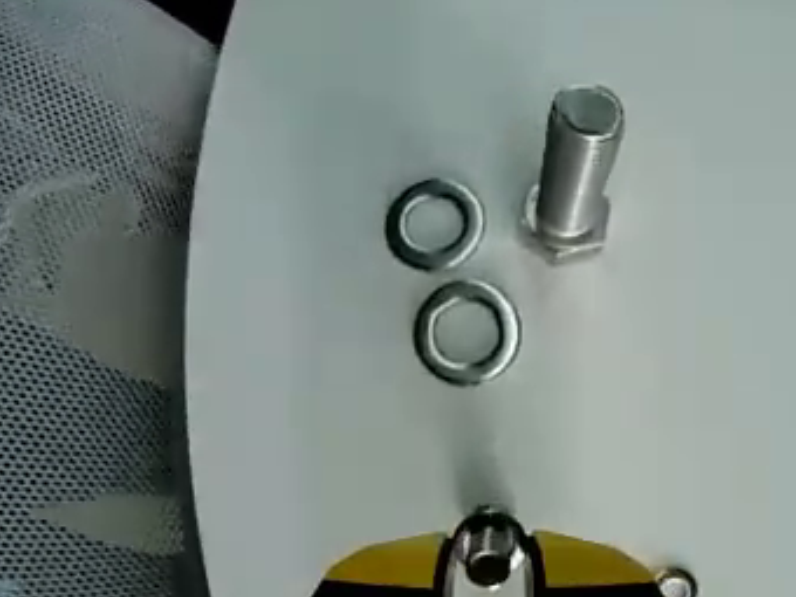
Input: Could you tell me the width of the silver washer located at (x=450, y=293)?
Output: 3.5 centimetres.
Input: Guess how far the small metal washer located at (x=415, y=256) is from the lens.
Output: 17.4 centimetres.
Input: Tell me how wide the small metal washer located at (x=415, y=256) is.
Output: 3.5 centimetres.
